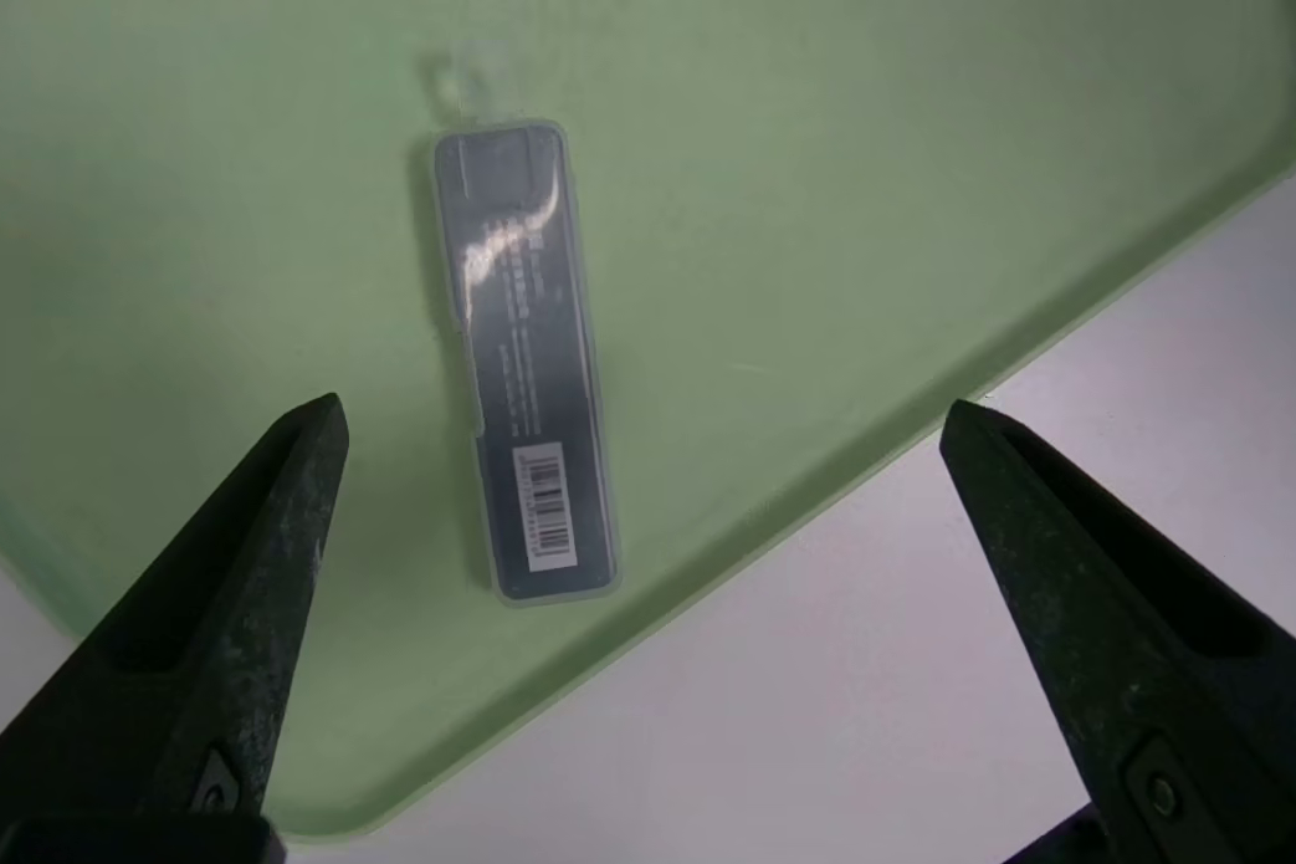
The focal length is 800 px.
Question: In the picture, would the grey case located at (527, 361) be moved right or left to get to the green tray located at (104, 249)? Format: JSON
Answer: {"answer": "left"}

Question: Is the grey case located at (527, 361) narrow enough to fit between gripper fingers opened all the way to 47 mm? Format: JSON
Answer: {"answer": true}

